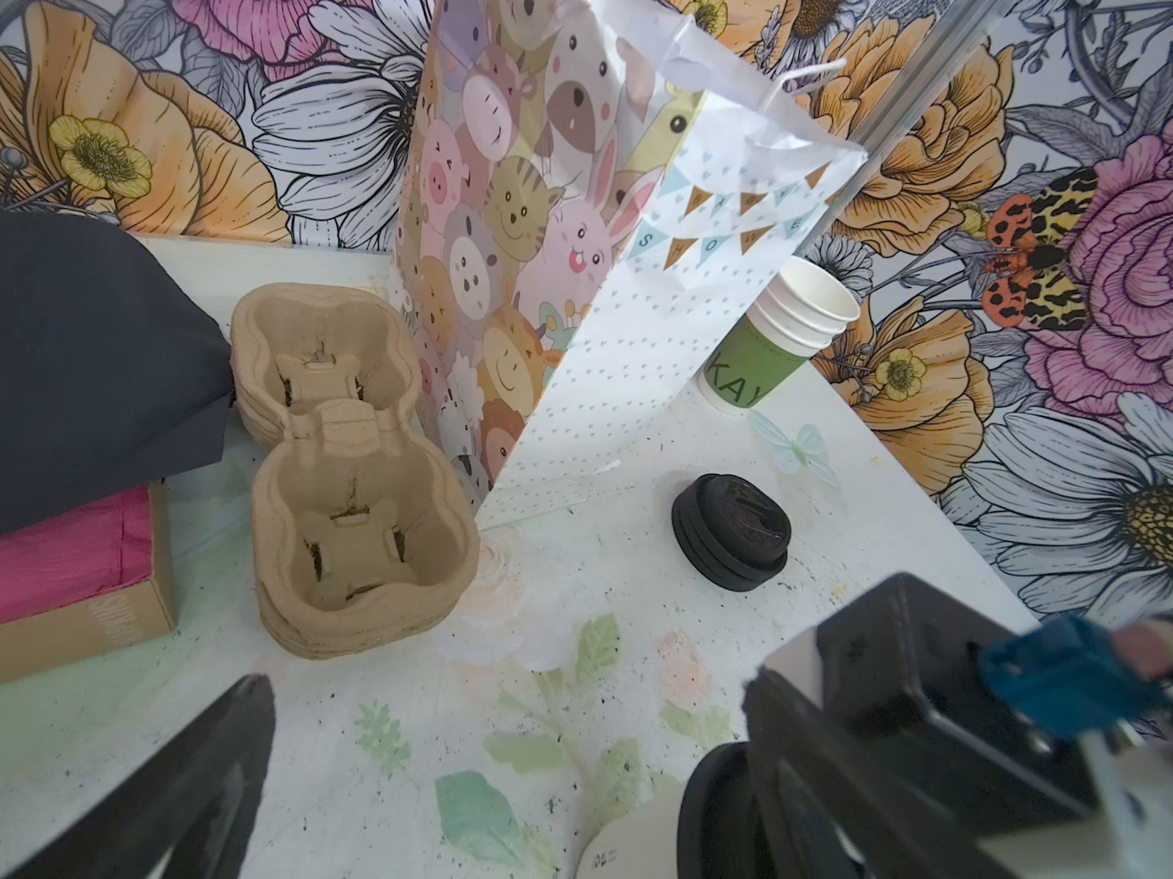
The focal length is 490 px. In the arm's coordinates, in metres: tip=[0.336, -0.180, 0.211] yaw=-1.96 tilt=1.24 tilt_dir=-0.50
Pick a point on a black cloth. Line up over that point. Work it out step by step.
Black cloth: pixel (28, 373)
Going straight down, the gripper lands at: (370, 839)
Offset right in the picture ≈ -0.213 m
Offset up in the picture ≈ 0.167 m
Picture right, in the arm's axes = (cos(yaw), sin(yaw)) = (cos(-1.96), sin(-1.96)) = (-0.379, -0.925)
Picture up, in the arm's axes = (-sin(yaw), cos(yaw)) = (0.925, -0.379)
Move = offset right * picture right + offset up * picture up = -0.213 * (-0.379, -0.925) + 0.167 * (0.925, -0.379) = (0.235, 0.134) m
New position = tip + move = (0.336, -0.180) + (0.235, 0.134) = (0.571, -0.046) m
Length of the move = sqrt(0.235^2 + 0.134^2) = 0.271 m
Already lined up (within 0.02 m)? 0.271 >= 0.02, so no
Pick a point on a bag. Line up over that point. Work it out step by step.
Bag: pixel (620, 184)
Going straight down, the gripper lands at: (370, 839)
Offset right in the picture ≈ 0.031 m
Offset up in the picture ≈ 0.161 m
Picture right, in the arm's axes = (cos(yaw), sin(yaw)) = (cos(-1.96), sin(-1.96)) = (-0.379, -0.925)
Picture up, in the arm's axes = (-sin(yaw), cos(yaw)) = (0.925, -0.379)
Move = offset right * picture right + offset up * picture up = 0.031 * (-0.379, -0.925) + 0.161 * (0.925, -0.379) = (0.137, -0.090) m
New position = tip + move = (0.336, -0.180) + (0.137, -0.090) = (0.473, -0.270) m
Length of the move = sqrt(0.137^2 + (-0.090)^2) = 0.164 m
Already lined up (within 0.02 m)? 0.164 >= 0.02, so no
